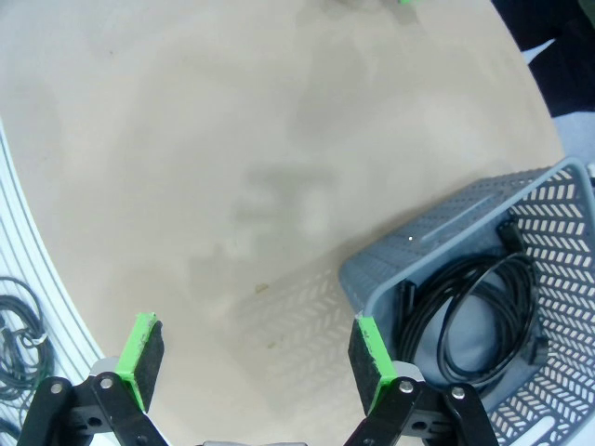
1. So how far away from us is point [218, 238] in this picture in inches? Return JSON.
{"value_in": 12.0}
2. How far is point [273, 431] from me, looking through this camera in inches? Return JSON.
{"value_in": 12.8}
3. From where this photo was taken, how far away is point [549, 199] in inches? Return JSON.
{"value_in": 9.9}
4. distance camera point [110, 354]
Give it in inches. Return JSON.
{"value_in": 11.9}
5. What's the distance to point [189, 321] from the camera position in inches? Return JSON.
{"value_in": 12.1}
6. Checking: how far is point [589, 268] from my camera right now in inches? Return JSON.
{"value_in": 9.0}
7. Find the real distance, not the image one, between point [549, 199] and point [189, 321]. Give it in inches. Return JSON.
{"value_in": 14.3}
